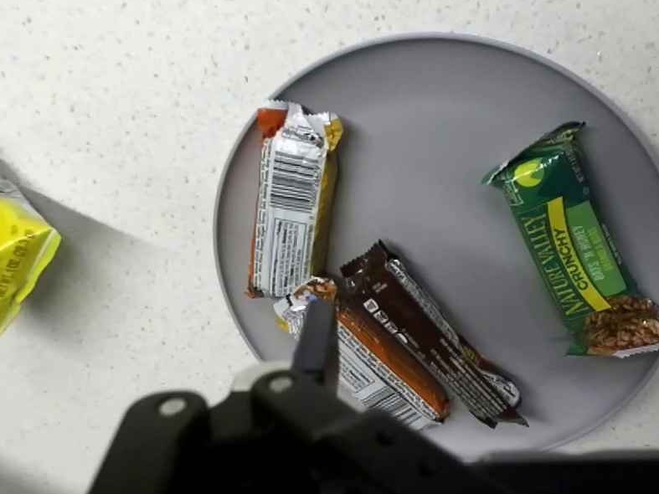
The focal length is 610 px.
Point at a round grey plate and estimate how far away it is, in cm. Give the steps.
Position in the image: (446, 100)
Opposite edges: (388, 37), (612, 413)
Span in the image = sqrt((612 - 388)**2 + (413 - 37)**2) = 438 px
True span ~ 24.9 cm
Depth = focal length * true span / span in the image = 610 * 24.9 / 438 = 34.7 cm
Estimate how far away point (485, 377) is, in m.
0.351
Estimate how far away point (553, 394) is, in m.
0.371
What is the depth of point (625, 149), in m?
0.305
